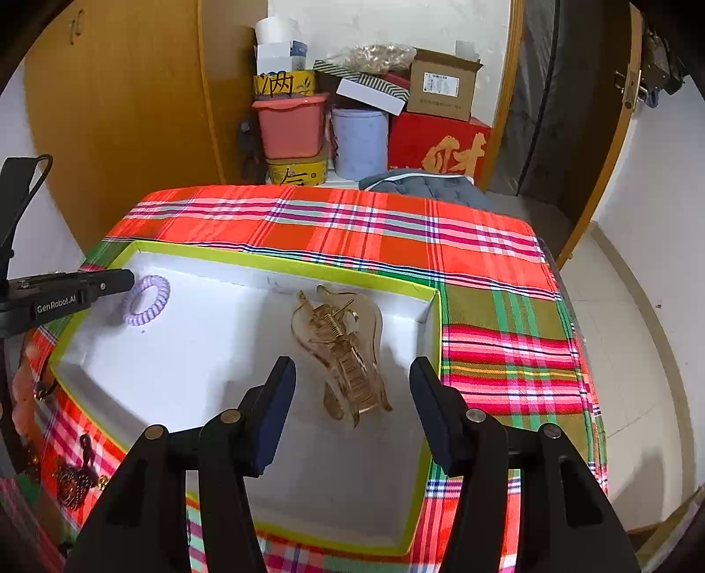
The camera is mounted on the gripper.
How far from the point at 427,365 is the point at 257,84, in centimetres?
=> About 90.6 cm.
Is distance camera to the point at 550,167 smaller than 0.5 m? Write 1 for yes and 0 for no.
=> 0
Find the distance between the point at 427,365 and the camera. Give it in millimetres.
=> Approximately 104 mm.
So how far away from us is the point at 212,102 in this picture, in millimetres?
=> Approximately 451 mm.
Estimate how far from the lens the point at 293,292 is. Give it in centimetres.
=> Somewhere near 19.7 cm.
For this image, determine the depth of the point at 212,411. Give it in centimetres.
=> Maybe 14.0 cm.
